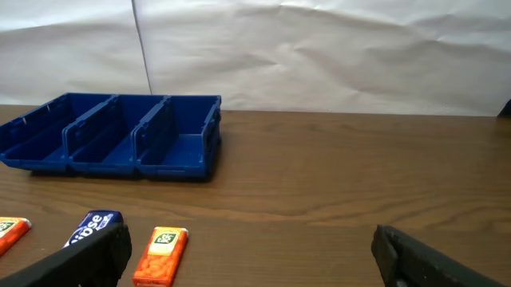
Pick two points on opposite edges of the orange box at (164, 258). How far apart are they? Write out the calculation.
True size ≈ 3.8 cm
Opposite edges: (144, 251), (178, 263)
Size in pixels = √((178 − 144)² + (263 − 251)²) = 36 px
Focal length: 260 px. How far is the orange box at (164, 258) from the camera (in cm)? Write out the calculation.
Distance from the camera = focal length × true size ÷ size in pixels = 260 × 3.8 ÷ 36 = 27.4 cm
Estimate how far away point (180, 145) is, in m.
0.47
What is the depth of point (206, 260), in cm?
27.6
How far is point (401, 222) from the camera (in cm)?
32.1
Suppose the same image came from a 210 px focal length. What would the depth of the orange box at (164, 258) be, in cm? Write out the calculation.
Distance from the camera = focal length × true size ÷ size in pixels = 210 × 3.8 ÷ 36 = 22.2 cm
